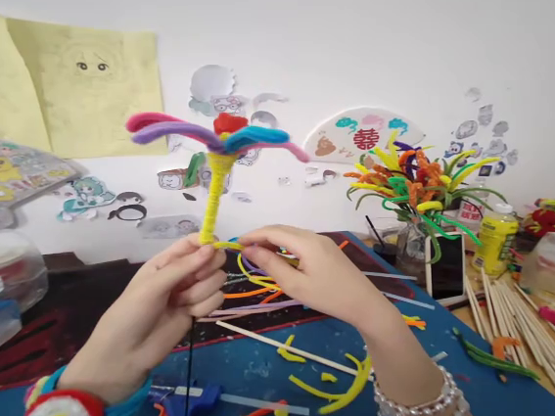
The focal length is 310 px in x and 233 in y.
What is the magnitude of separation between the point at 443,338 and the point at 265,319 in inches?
10.50

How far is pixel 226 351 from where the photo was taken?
1.537 ft

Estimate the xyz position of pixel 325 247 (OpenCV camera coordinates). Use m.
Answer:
(0.038, 0.038, 0.244)

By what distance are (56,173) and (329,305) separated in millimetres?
607

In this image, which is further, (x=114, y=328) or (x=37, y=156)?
(x=37, y=156)

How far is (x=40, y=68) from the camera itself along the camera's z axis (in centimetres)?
49.8

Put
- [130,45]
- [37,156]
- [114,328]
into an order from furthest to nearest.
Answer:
1. [37,156]
2. [130,45]
3. [114,328]

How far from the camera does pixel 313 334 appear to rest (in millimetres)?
495

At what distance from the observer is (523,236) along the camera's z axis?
847mm

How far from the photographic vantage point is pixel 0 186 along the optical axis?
1.944 ft

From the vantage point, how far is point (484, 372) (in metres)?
0.429

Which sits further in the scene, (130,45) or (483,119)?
(483,119)

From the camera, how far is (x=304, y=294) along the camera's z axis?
241mm

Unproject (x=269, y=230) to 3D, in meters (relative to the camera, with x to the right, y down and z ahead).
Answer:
(-0.006, 0.022, 0.256)

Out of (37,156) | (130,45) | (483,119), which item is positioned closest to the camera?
(130,45)

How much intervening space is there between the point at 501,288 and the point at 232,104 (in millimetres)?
732

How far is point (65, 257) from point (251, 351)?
505mm

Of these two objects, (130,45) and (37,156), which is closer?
(130,45)

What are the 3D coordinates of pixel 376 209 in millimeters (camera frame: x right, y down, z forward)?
(257, 2, 796)

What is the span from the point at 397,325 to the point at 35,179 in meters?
0.674

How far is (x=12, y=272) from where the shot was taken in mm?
509

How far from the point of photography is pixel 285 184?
2.401ft

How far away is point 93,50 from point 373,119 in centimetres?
59.1
